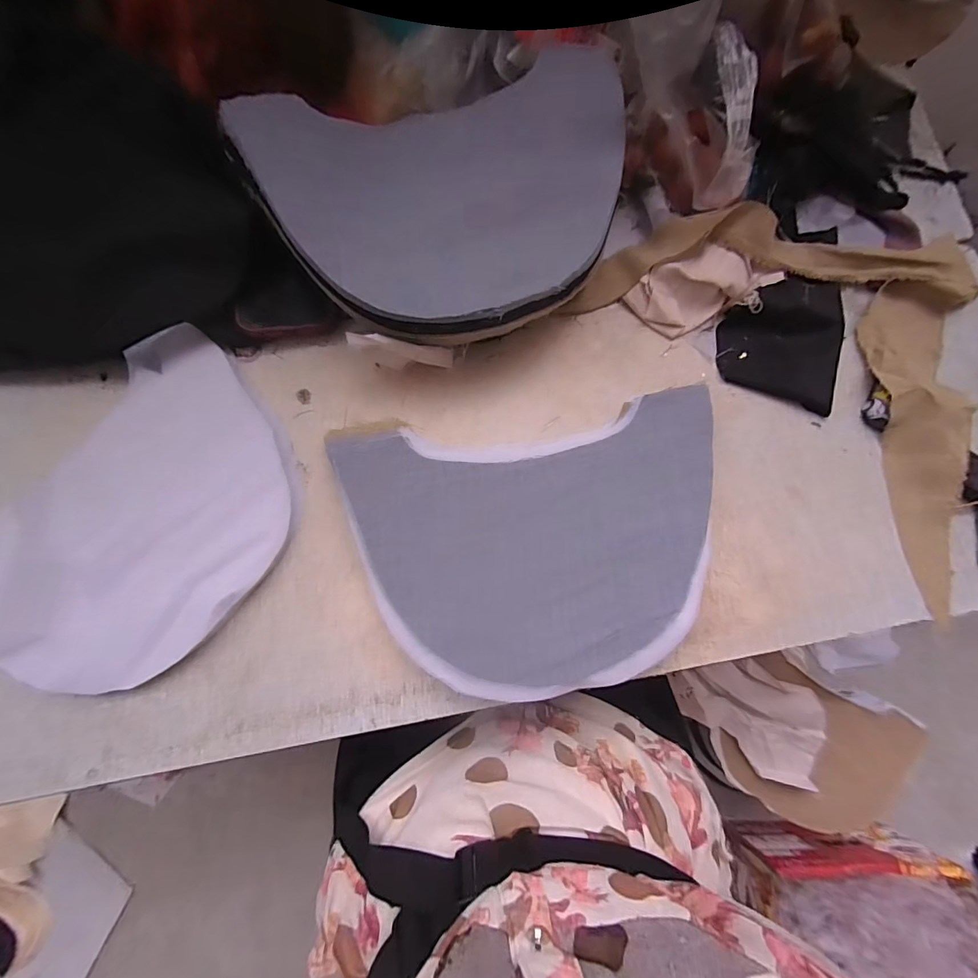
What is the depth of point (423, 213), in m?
0.319
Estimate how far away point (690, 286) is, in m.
0.390
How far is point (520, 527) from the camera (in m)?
0.331
